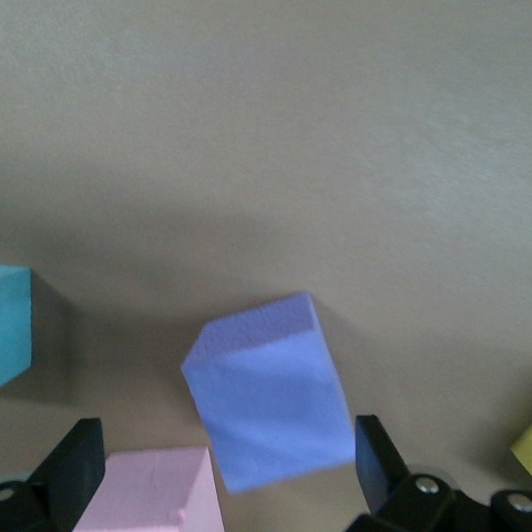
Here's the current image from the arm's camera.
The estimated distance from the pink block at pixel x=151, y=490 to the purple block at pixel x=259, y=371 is 103mm.
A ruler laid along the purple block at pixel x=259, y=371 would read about 79mm.
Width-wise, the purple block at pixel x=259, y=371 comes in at 55mm.
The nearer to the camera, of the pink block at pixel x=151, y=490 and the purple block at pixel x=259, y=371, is the purple block.
